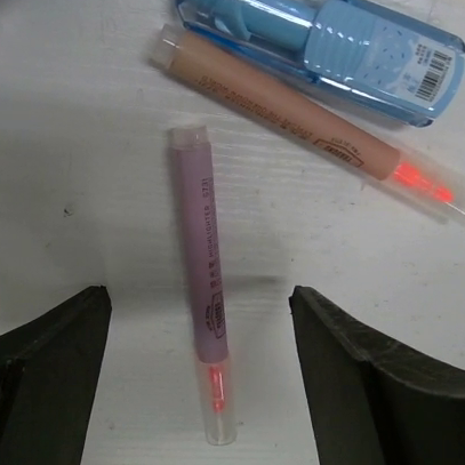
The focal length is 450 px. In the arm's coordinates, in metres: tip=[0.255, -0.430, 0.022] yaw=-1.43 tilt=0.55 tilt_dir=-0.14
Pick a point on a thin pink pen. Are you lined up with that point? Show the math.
Thin pink pen: pixel (205, 296)
Where the gripper would land: (197, 288)
Gap right in the image ~ 0.003 m
Gap up in the image ~ -0.003 m
Image right, in the arm's axes = (cos(yaw), sin(yaw)) = (cos(-1.43), sin(-1.43)) = (0.140, -0.990)
Image up, in the arm's axes = (-sin(yaw), cos(yaw)) = (0.990, 0.140)
Move = gap right * image right + gap up * image up = 0.003 * (0.140, -0.990) + (-0.003) * (0.990, 0.140) = (-0.003, -0.003) m
New position = tip + move = (0.255, -0.430) + (-0.003, -0.003) = (0.252, -0.433) m
Length of the move = sqrt((-0.003)**2 + (-0.003)**2) = 0.004 m
Lined up (within 0.02 m)? 0.004 < 0.02, so yes
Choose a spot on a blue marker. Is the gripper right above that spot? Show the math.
Blue marker: pixel (322, 39)
Where the gripper would land: (197, 288)
Gap right in the image ~ 0.034 m
Gap up in the image ~ 0.077 m
Image right, in the arm's axes = (cos(yaw), sin(yaw)) = (cos(-1.43), sin(-1.43)) = (0.140, -0.990)
Image up, in the arm's axes = (-sin(yaw), cos(yaw)) = (0.990, 0.140)
Move = gap right * image right + gap up * image up = 0.034 * (0.140, -0.990) + 0.077 * (0.990, 0.140) = (0.081, -0.023) m
New position = tip + move = (0.255, -0.430) + (0.081, -0.023) = (0.336, -0.453) m
Length of the move = sqrt(0.081**2 + (-0.023)**2) = 0.084 m
Lined up (within 0.02 m)? 0.084 >= 0.02, so no
